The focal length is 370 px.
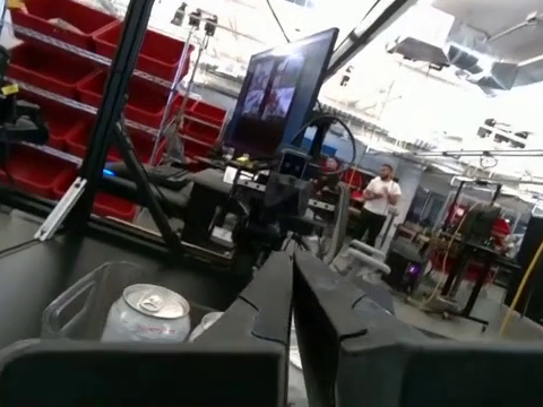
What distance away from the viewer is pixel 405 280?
16.847 feet

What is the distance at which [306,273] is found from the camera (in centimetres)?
8.9

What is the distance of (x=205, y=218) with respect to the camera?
1.241 meters

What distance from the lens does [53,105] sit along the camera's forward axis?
2.690m

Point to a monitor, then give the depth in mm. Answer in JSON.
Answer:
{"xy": [281, 84], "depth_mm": 1324}

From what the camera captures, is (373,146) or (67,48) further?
(373,146)

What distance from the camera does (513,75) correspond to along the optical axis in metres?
4.538

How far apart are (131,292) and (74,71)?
299.9 centimetres

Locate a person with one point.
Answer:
(381,195)

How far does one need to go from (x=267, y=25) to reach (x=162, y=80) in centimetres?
216.8

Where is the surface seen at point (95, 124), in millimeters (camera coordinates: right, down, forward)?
(-341, -153, 700)

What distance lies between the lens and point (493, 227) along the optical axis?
5031 mm

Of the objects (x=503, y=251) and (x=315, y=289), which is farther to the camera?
(x=503, y=251)

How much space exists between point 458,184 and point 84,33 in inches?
192.05

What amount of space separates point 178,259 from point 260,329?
738mm

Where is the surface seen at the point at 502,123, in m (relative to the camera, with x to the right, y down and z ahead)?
(3.092, -1.069, 5.102)

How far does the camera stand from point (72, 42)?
8.569 ft

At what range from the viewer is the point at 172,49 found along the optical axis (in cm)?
286.4

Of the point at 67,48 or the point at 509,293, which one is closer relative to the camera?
the point at 67,48
